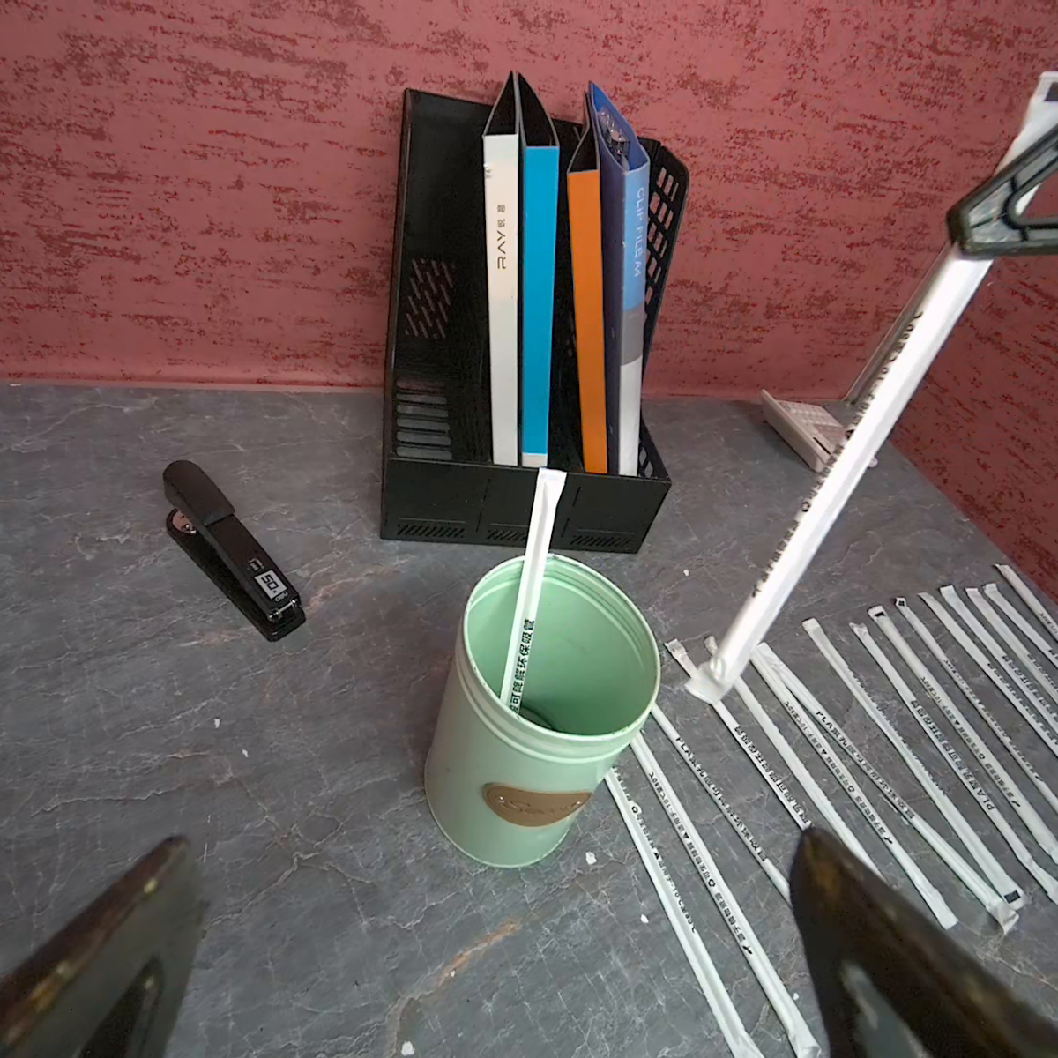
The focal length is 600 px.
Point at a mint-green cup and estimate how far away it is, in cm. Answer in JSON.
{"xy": [525, 796], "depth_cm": 30.6}
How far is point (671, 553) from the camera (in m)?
0.60
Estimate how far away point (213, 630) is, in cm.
44.1
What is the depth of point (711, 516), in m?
0.66
